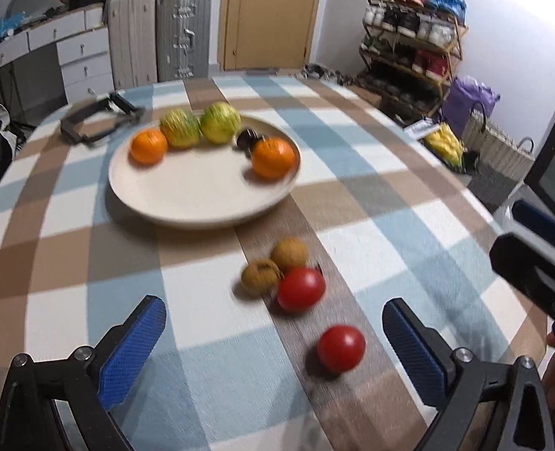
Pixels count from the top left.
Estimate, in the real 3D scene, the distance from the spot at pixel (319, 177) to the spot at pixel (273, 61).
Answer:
roughly 238.6cm
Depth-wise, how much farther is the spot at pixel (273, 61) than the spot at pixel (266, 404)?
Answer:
roughly 200.6cm
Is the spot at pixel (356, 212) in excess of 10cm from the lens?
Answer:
yep
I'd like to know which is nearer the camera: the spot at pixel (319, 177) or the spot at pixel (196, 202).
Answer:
the spot at pixel (196, 202)
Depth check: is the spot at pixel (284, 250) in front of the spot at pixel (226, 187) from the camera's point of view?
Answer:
yep
